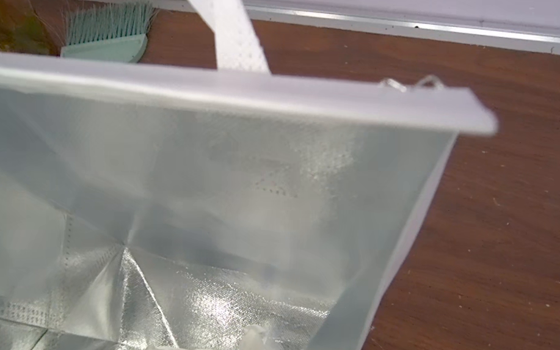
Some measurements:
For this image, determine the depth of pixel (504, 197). 40.7 cm
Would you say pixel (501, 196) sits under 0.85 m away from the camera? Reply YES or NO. YES
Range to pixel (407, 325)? 34.7 cm
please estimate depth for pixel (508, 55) 50.3 cm
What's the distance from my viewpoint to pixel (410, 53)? 52.0 cm
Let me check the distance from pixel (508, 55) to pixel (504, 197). 17.0 cm
